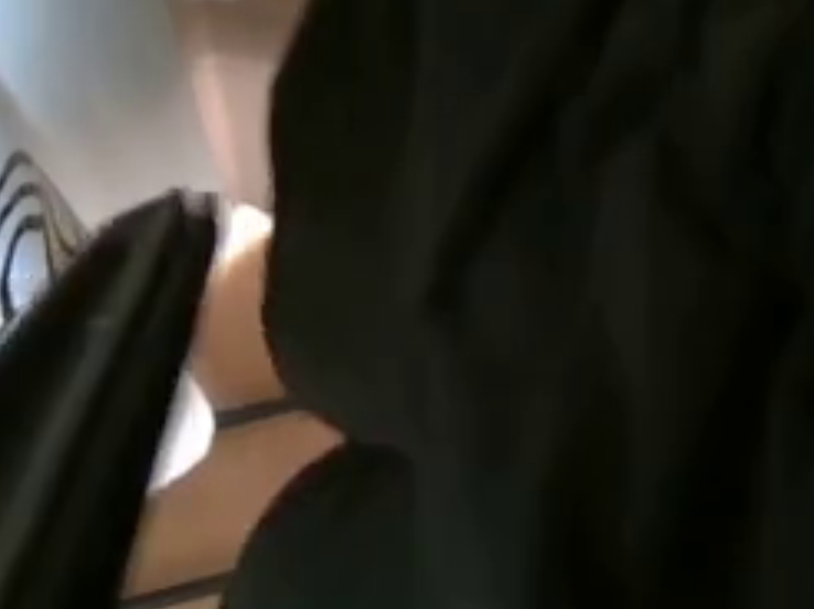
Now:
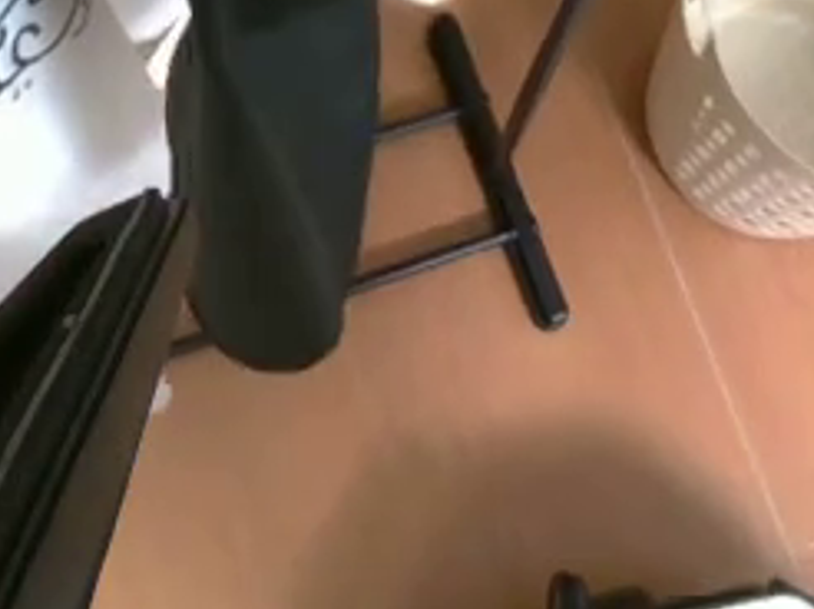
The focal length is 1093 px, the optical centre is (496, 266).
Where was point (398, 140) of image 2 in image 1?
hidden
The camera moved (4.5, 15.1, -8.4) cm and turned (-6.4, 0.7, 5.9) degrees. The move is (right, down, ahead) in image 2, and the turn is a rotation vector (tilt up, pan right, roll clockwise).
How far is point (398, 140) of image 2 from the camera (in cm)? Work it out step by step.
In image 1: hidden, so can't triangulate
Estimated depth ≈ 132.6 cm
